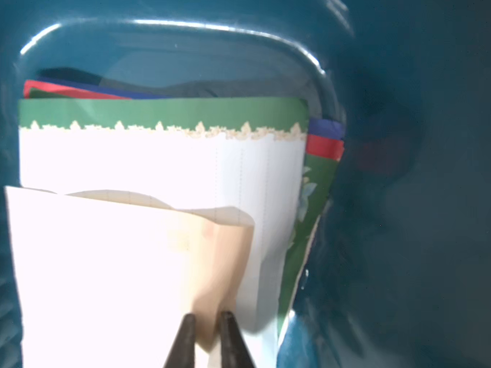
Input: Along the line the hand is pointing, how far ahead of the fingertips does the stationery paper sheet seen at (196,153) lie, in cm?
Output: I'd say 1.8 cm.
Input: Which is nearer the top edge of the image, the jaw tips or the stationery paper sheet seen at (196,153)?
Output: The stationery paper sheet seen at (196,153) is closer to the top edge than the jaw tips.
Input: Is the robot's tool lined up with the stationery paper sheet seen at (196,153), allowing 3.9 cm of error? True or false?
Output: false
